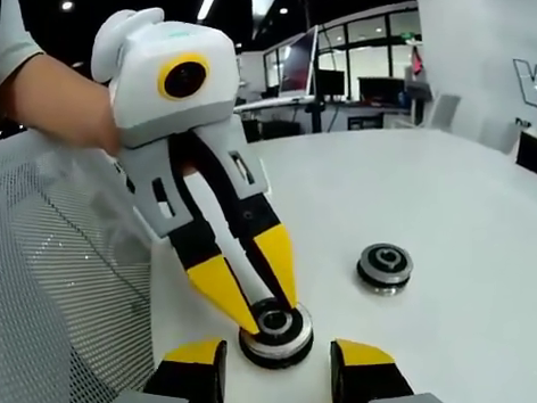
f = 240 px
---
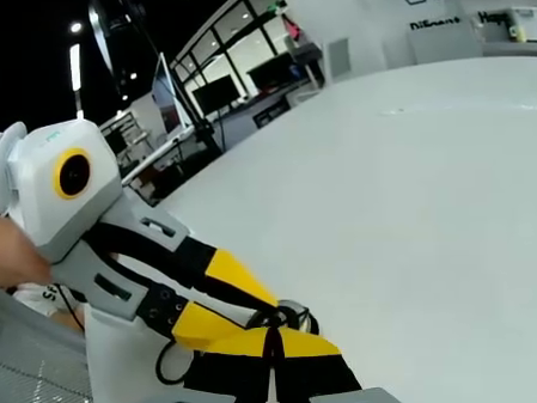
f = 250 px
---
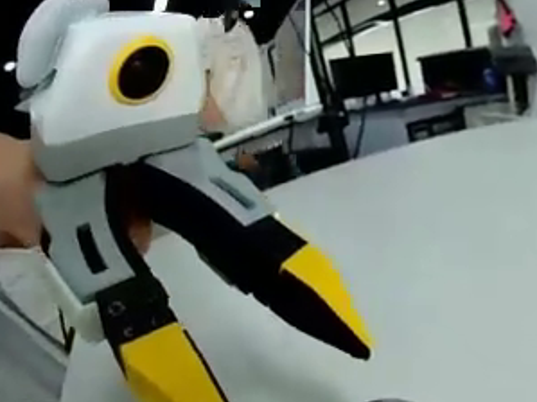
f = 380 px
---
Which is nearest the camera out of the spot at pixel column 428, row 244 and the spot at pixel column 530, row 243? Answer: the spot at pixel column 530, row 243
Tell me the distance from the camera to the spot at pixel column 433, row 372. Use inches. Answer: 5.9 inches
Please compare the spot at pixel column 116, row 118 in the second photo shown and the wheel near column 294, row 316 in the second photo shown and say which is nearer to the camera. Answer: the wheel near column 294, row 316 in the second photo shown
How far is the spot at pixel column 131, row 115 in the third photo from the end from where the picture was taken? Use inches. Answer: 3.8 inches
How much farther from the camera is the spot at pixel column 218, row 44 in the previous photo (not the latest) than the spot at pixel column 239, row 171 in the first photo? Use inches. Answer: 135.9 inches
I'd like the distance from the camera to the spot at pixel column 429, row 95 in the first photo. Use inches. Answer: 70.5 inches
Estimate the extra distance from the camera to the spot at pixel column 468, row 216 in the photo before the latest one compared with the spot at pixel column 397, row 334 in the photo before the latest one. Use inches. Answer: 1.4 inches
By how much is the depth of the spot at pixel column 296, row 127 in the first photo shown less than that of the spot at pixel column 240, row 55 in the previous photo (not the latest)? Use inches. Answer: 55.8 inches
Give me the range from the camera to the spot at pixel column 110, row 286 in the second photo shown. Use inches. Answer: 4.6 inches
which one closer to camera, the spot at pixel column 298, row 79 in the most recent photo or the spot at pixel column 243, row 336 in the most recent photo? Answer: the spot at pixel column 243, row 336 in the most recent photo
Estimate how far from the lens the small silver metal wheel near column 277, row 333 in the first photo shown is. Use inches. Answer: 4.6 inches
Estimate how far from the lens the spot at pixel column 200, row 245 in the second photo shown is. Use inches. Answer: 5.9 inches
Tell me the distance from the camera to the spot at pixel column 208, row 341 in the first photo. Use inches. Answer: 3.7 inches
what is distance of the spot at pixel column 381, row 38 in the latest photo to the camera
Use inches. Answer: 157.1 inches
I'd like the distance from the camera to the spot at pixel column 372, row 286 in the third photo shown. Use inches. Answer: 9.6 inches
